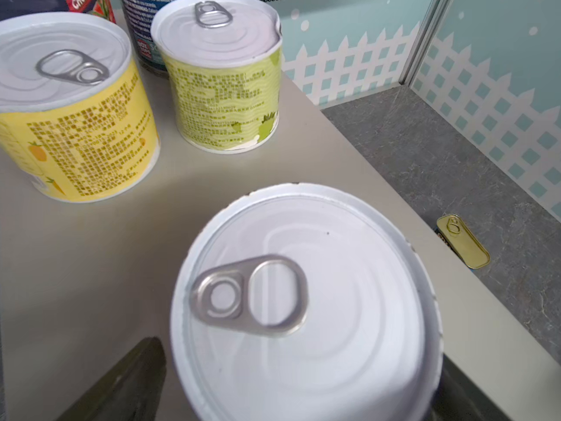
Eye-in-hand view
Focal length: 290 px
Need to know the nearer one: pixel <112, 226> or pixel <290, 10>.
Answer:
pixel <112, 226>
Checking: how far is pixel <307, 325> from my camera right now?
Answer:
79 mm
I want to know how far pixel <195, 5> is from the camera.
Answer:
171 mm
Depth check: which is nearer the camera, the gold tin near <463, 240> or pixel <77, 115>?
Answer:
pixel <77, 115>
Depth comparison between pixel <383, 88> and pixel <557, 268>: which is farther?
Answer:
pixel <383, 88>
